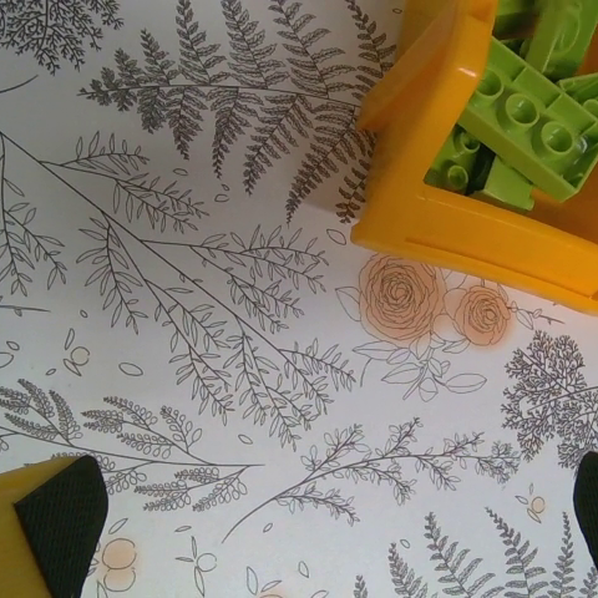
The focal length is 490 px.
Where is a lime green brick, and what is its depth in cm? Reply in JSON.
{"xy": [567, 21], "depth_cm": 19.0}
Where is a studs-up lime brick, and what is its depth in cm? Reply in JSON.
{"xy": [520, 115], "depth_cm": 17.3}
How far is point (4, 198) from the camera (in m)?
0.156
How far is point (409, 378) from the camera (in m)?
0.200
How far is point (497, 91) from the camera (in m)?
0.168
